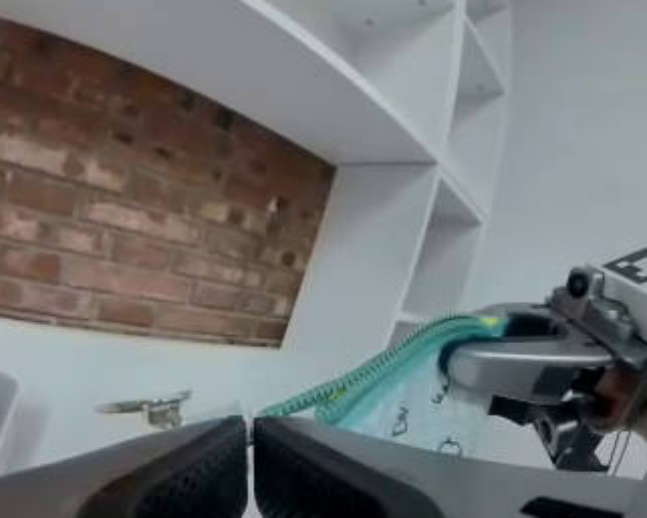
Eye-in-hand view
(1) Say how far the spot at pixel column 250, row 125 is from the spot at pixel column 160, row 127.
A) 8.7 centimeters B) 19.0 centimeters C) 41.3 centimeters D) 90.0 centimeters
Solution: B)
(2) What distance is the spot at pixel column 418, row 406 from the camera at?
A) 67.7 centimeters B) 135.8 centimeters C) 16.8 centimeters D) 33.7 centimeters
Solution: C)
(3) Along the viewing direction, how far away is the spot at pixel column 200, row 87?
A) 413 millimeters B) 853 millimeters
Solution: A)
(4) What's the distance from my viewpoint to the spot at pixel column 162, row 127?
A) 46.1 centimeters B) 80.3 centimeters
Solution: A)
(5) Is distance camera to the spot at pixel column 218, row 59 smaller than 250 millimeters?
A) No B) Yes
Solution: A)
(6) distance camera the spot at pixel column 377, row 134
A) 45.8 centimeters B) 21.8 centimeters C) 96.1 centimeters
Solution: A)
